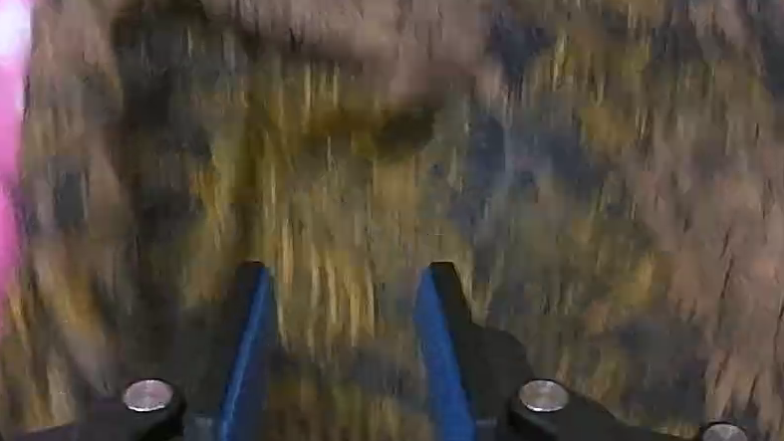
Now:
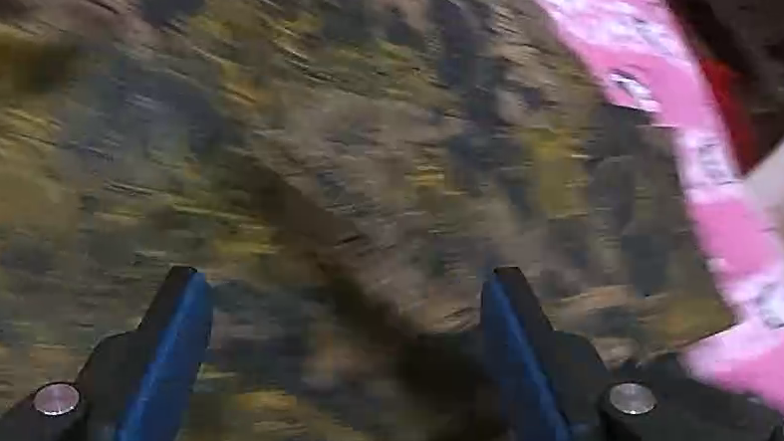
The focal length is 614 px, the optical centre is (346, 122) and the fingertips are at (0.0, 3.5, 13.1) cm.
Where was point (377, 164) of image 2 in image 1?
[740, 187]
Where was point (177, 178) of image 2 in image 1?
[559, 224]
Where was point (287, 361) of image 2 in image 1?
[693, 395]
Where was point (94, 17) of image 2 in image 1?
[439, 70]
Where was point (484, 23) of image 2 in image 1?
out of view
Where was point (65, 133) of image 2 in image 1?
[437, 189]
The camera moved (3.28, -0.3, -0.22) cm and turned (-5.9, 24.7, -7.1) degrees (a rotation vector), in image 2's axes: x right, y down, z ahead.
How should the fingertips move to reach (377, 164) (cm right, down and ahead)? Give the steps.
In image 1: (740, 187)
Lens distortion: too large to triangulate
Depth ≈ 23.1 cm
Right of the camera = (x - centre x) · depth / focal length = (377 - 346) · 23.1 / 614 = 1.2 cm
Down from the camera = (y - centre y) · depth / focal length = (164 - 122) · 23.1 / 614 = 1.6 cm
Offset = (right, down, depth) - fingertips = (1.2, 1.6, 23.1) - (0.0, 3.5, 13.1) = (1.2, -1.9, 10.0) cm
Between the fingers? no
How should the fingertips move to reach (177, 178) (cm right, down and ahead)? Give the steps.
In image 1: (559, 224)
Lens distortion: too large to triangulate
Depth ≈ 17.7 cm
Right of the camera ≈ -5.0 cm
Down from the camera ≈ 1.7 cm
Offset = (right, down, depth) - fingertips = (-5.0, 1.7, 17.7) - (0.0, 3.5, 13.1) = (-5.0, -1.8, 4.6) cm
Between the fingers? no
